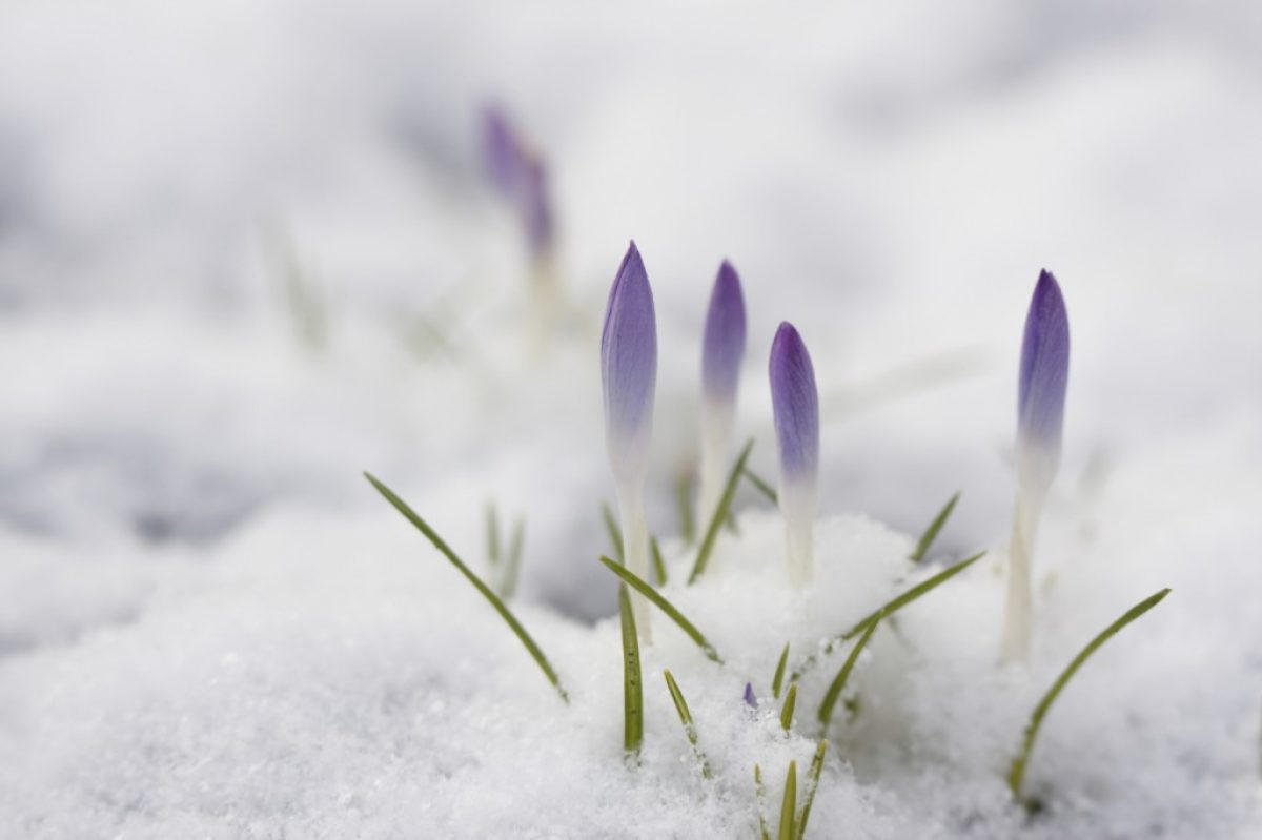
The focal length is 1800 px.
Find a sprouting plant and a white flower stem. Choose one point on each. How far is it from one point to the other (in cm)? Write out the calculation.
Sprouting plant: pixel (631, 405), depth ≈ 27.7 cm
White flower stem: pixel (1021, 578), depth ≈ 30.0 cm
Offset across the image ≈ 7.1 cm
Depth offset = 30.0 - 27.7 = 2.3 cm
Straight-line distance = √(offset across the image² + depth offset²) = √(7.1² + 2.3²) = 7.5 cm
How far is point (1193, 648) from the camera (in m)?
0.326
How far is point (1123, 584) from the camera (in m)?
0.344
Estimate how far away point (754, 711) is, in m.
0.276
